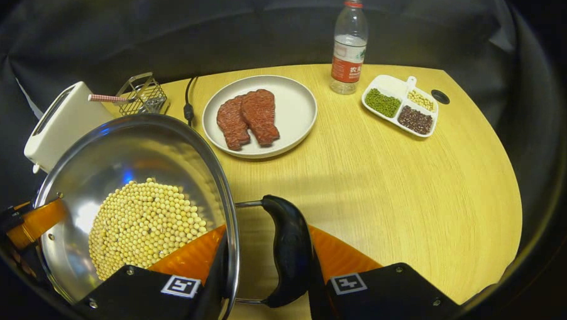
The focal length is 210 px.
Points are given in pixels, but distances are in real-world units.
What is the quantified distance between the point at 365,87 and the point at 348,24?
0.18 meters

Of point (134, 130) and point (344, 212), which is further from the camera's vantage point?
point (344, 212)

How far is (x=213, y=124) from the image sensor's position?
359mm

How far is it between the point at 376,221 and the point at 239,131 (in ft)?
0.90

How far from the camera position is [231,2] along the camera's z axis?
0.970 feet

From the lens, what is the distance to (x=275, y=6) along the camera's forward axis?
320 millimetres

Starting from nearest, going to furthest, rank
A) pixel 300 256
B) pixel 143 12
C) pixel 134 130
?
pixel 300 256, pixel 134 130, pixel 143 12

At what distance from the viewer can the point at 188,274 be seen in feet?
0.23

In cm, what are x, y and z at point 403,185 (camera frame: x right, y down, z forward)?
(19.0, 4.8, 27.5)

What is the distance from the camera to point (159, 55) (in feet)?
1.27

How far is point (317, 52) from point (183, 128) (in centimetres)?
44.6

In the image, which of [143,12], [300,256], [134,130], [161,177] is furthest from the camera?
[143,12]

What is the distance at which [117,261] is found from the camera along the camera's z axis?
129mm

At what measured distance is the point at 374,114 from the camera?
36.0 cm

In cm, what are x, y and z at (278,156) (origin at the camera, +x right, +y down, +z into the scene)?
(-0.9, -0.6, 33.0)

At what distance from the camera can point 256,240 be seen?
25.1 cm

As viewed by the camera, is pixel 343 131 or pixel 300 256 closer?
pixel 300 256

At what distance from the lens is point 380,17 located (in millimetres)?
328

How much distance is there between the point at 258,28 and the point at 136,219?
1.578ft

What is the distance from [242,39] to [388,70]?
0.40m

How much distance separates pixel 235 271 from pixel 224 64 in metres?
0.53

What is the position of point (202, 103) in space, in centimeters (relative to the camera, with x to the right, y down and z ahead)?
(-18.3, -14.4, 41.4)

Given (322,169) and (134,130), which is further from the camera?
(322,169)
